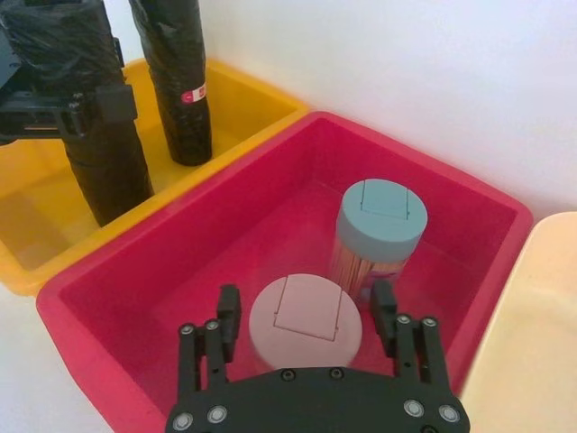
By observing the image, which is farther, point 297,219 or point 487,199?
point 297,219

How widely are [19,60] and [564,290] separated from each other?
14.46 inches

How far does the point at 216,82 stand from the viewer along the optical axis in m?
0.346

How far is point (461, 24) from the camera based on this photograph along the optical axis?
0.210 metres

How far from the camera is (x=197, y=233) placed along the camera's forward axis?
23.4 cm

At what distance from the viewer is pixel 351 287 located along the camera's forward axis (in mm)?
226

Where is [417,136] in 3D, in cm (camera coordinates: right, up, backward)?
(10.1, 6.2, -27.3)

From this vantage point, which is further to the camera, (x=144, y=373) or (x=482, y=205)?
(x=482, y=205)

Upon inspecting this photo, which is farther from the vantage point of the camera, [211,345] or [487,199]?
[487,199]

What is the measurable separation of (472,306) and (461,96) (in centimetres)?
14.1

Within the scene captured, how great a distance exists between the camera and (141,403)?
0.139 m

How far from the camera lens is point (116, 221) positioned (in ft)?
0.647

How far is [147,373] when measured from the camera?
21.2cm

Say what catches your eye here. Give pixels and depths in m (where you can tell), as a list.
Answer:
- slimmer black roll [181,81]: 0.274 m
- pink-lidded clear jar [306,329]
- grey-blue lid [383,221]: 0.193 m

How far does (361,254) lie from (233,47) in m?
0.245

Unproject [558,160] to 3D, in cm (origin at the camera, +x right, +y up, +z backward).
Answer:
(17.4, 3.6, -22.5)

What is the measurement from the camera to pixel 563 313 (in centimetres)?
25.2

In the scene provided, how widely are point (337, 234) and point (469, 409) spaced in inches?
5.16
